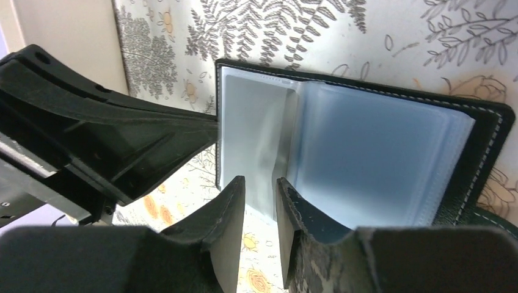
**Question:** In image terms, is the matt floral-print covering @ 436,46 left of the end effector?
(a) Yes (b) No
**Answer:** b

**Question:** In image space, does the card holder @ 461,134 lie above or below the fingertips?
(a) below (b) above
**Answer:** b

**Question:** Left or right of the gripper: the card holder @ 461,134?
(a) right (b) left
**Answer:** a

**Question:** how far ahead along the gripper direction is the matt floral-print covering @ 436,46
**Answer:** 1.5 centimeters

